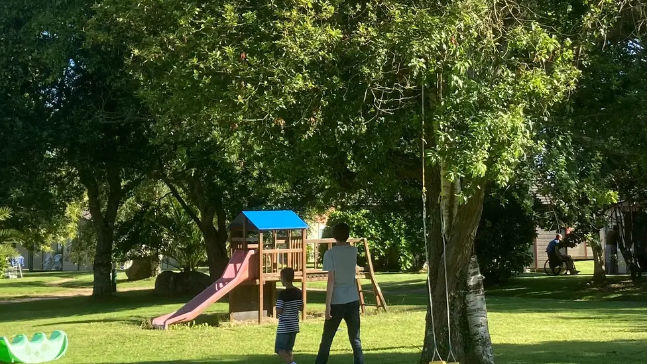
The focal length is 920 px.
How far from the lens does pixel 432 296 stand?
33.5 ft

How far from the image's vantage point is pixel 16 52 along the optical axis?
17.8m

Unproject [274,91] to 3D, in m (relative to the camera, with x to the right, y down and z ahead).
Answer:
(-0.44, -0.81, 8.14)

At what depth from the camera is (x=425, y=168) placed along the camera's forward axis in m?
10.2

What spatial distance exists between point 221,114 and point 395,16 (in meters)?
1.83

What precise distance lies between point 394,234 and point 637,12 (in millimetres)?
30797

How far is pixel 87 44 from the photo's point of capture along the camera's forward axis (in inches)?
418

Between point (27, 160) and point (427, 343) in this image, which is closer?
point (427, 343)

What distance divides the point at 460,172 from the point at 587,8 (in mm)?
2633

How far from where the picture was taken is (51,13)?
11.1 m

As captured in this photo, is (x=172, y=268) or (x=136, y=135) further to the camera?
(x=172, y=268)

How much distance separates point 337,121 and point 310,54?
1.13 m

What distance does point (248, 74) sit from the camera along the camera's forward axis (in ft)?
26.4

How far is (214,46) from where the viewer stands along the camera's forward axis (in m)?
8.30

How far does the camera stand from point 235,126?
8.69m

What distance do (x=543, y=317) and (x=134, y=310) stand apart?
10.1 m

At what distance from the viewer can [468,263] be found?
10678mm

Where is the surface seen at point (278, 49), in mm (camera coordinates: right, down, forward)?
(-402, -1171, 8068)

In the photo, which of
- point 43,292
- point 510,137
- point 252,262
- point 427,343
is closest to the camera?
point 510,137

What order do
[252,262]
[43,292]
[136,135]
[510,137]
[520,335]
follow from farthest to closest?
[43,292] → [136,135] → [252,262] → [520,335] → [510,137]

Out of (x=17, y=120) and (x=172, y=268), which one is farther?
(x=172, y=268)

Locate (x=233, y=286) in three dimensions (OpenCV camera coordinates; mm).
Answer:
(-1861, 2124, 18951)

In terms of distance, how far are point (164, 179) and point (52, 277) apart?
21.4 meters
